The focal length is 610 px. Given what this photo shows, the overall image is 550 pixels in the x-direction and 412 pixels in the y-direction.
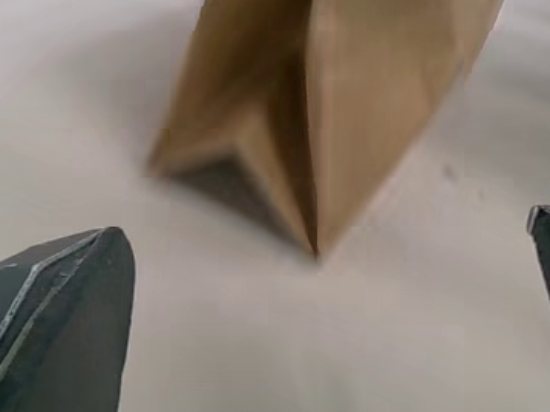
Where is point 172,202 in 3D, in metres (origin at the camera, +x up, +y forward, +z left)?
(0.002, 0.199, 0.033)

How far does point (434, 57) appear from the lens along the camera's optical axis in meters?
0.210

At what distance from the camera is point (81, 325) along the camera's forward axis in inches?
2.83

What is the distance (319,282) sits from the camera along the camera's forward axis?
0.606 ft

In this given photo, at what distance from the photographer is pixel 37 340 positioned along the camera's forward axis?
0.208 ft

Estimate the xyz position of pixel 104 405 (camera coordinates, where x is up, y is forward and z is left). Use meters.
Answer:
(-0.027, 0.081, 0.023)

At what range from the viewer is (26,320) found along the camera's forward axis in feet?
0.213

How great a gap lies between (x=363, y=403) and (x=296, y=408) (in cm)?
1.8

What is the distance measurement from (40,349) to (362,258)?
14.3cm

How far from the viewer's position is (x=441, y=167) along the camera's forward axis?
244 millimetres

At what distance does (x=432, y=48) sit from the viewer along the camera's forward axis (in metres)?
0.207

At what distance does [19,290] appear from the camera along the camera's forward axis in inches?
2.71

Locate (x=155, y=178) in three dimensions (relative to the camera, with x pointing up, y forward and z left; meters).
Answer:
(0.010, 0.206, 0.040)

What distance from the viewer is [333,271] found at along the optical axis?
189 mm
